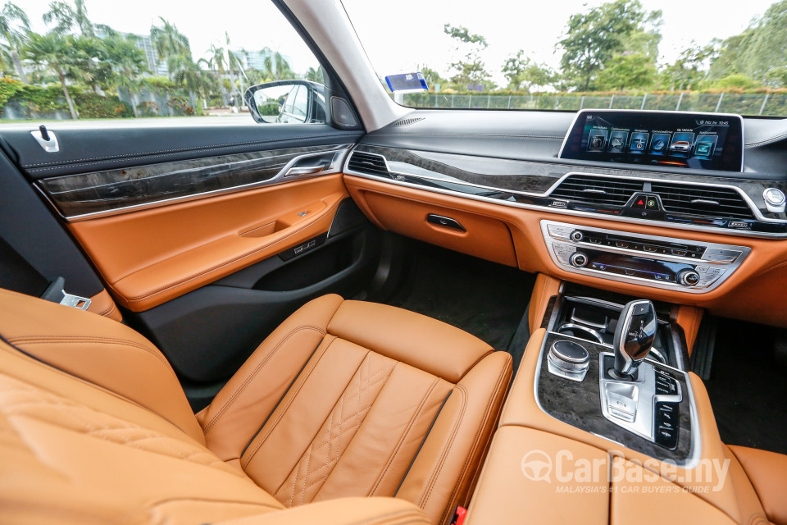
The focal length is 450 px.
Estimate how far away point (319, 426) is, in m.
0.611
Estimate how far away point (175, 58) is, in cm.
77.1
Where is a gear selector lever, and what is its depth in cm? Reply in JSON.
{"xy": [634, 337], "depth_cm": 55.9}
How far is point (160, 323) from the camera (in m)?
0.740
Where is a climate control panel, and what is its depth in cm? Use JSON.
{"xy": [641, 257], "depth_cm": 73.4}
